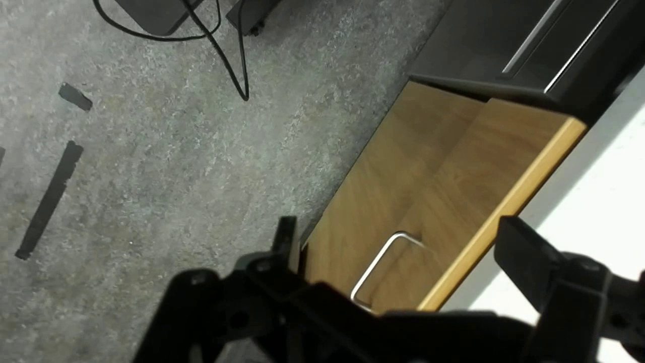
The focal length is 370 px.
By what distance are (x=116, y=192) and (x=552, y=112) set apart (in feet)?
4.269

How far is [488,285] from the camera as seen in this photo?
11.67 inches

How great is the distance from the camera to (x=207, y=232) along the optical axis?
1.313m

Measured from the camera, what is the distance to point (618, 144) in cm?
25.7

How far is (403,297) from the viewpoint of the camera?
1.257 feet

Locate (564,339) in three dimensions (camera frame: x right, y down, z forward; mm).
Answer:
(50, 33, 77)

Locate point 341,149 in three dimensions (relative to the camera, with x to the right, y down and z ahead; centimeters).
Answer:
(5.9, -10.5, 120.2)

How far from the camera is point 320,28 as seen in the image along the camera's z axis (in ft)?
3.524

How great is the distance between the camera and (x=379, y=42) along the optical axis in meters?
1.088

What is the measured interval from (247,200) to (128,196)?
15.97 inches

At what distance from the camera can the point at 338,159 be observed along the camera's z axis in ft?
3.978

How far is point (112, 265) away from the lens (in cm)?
136.2

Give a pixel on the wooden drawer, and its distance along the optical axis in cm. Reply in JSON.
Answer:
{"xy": [468, 191], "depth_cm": 37.4}

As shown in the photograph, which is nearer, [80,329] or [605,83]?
[605,83]

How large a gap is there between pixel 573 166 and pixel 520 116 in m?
0.091

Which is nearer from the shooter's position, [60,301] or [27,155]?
[27,155]

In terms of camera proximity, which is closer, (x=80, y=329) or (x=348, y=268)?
(x=348, y=268)

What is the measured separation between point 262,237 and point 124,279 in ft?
1.835
